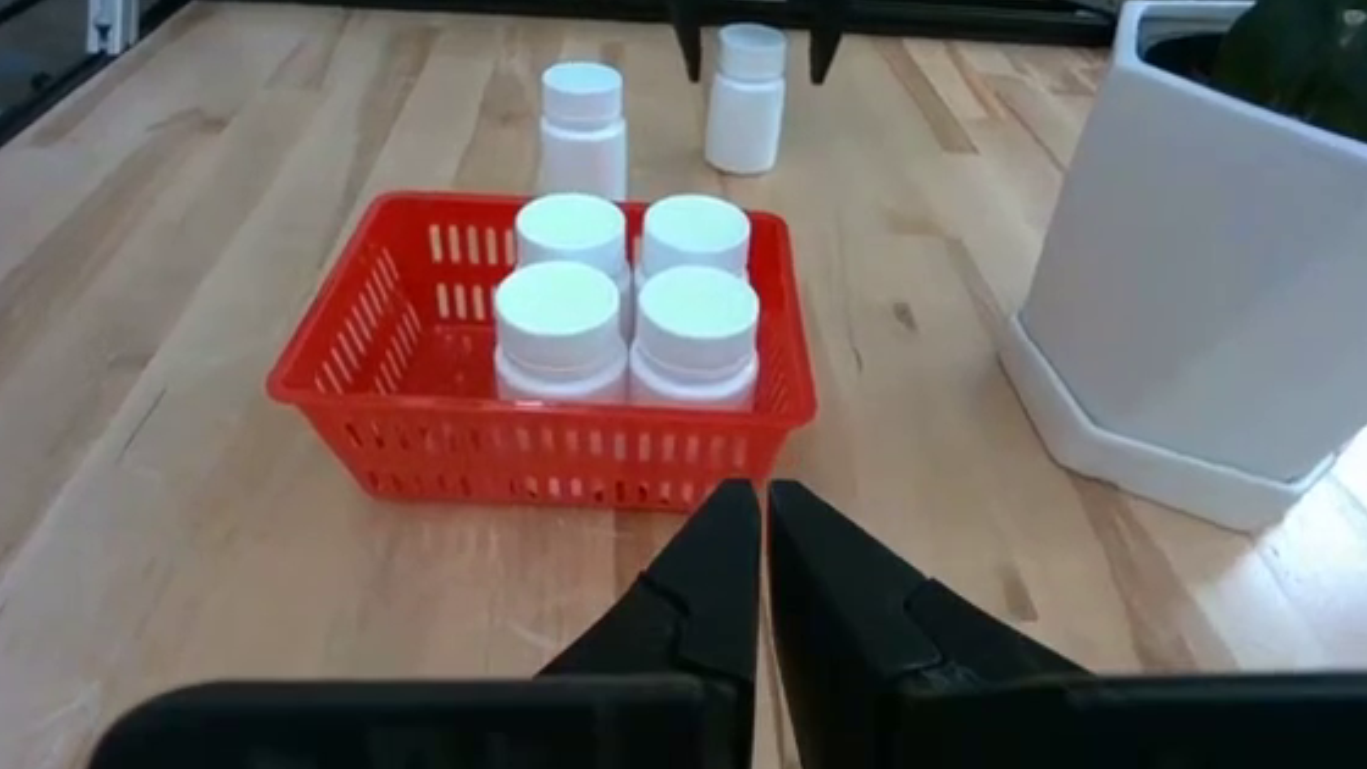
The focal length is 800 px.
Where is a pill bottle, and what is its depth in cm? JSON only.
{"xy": [694, 345], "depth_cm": 22.4}
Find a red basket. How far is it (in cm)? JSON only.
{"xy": [384, 377], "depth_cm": 28.0}
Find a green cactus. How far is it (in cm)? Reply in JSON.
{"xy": [1356, 52], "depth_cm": 20.9}
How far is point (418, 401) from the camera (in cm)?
21.9
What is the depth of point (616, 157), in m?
0.367
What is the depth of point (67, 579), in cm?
23.2
